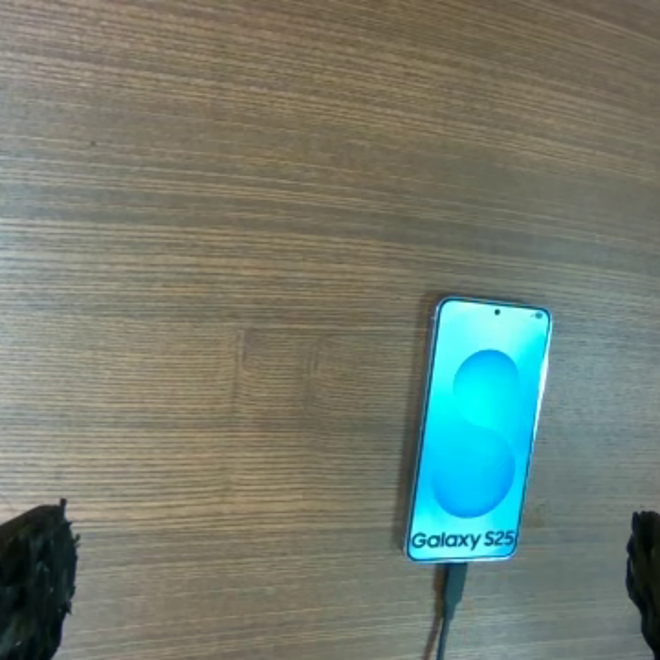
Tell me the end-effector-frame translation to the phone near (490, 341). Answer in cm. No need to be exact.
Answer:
Right by 7 centimeters / down by 7 centimeters / forward by 22 centimeters.
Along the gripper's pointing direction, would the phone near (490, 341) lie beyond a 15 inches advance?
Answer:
No.
